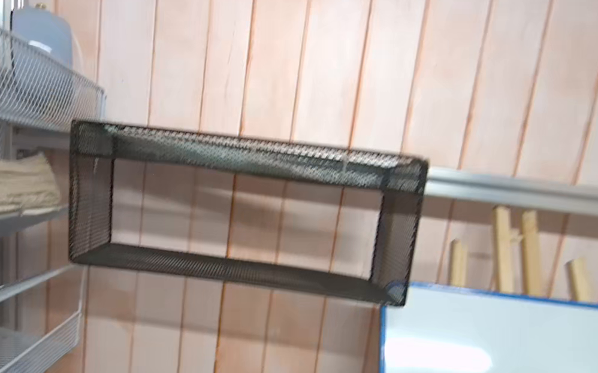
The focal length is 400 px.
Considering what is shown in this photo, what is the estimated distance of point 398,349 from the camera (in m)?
0.417

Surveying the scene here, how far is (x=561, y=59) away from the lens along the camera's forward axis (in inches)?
21.72

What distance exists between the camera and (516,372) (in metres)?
0.422

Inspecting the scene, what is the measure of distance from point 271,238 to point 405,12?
0.965ft

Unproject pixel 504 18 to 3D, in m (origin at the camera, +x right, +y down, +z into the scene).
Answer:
(0.228, -0.174, 0.544)

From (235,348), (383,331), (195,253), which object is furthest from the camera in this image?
(235,348)

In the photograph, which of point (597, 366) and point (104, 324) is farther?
point (104, 324)

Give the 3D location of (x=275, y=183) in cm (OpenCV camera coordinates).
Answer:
(-3.4, -0.1, 52.0)

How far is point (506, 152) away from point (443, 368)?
0.263 metres

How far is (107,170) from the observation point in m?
0.471

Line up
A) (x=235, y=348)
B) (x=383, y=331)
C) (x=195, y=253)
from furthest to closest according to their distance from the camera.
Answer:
(x=235, y=348) > (x=195, y=253) > (x=383, y=331)

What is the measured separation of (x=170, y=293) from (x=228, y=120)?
22.7 cm

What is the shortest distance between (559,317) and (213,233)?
39.0 cm

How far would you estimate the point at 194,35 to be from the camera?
1.668 ft

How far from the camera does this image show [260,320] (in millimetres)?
522

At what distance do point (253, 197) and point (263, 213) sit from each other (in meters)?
0.024

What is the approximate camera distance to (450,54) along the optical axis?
0.538m

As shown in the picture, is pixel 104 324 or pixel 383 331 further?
pixel 104 324

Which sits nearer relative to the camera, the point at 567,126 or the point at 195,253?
the point at 195,253

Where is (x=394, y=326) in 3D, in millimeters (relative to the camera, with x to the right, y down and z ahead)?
(97, 139, 428)

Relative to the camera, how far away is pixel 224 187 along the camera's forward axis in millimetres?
515

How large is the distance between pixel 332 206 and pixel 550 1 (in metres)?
0.323

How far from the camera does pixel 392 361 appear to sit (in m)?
0.411
